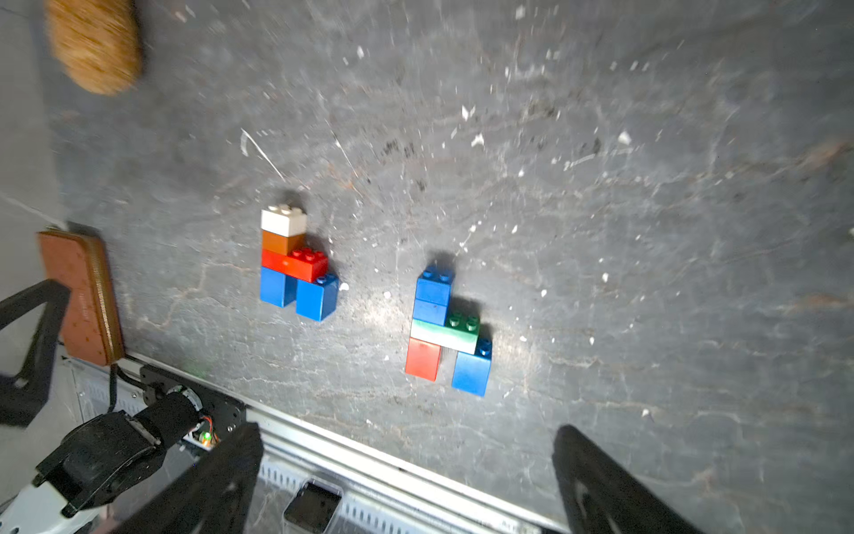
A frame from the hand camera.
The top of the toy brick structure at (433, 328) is 3 cm above the tabletop.
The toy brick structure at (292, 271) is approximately 7 cm in width.
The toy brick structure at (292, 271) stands 3 cm high.
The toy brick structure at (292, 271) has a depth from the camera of 32 cm.
